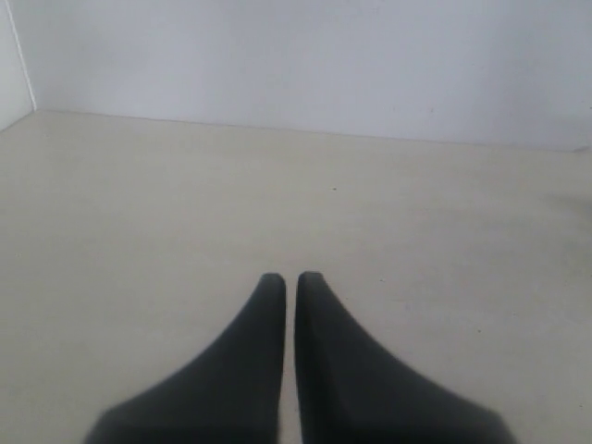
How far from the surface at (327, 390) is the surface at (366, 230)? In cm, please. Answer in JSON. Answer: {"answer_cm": 43.3}
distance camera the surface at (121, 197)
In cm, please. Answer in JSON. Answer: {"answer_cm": 52.3}
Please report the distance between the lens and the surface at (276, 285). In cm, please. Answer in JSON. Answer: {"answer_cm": 10.7}
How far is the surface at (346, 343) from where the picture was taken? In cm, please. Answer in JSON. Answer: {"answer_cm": 8.1}
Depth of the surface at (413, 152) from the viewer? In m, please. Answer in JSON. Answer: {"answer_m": 0.677}
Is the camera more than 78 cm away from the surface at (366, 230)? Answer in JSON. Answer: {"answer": false}
